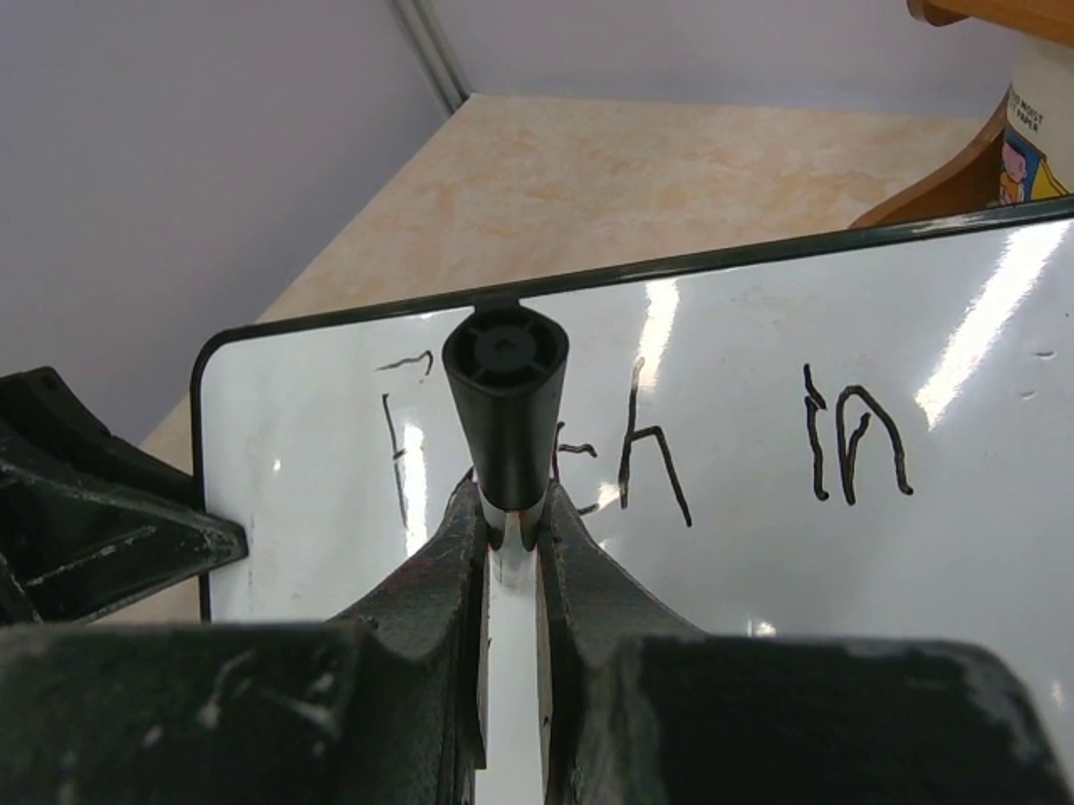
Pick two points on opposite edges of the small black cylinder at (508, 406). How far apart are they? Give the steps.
True size ≈ 1.3 cm
Endpoints: (453, 398), (557, 414)
Size in pixels = sqrt((557 - 453)^2 + (414 - 398)^2) = 105 px
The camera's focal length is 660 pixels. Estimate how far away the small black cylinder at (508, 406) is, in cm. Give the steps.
Depth = focal length * true size / size in pixels = 660 * 1.3 / 105 = 8.2 cm
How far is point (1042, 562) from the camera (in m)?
0.160
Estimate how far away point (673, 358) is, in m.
0.201
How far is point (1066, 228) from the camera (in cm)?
16.0
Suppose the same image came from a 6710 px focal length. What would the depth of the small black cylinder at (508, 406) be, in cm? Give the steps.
Depth = focal length * true size / size in pixels = 6710 * 1.3 / 105 = 83.1 cm
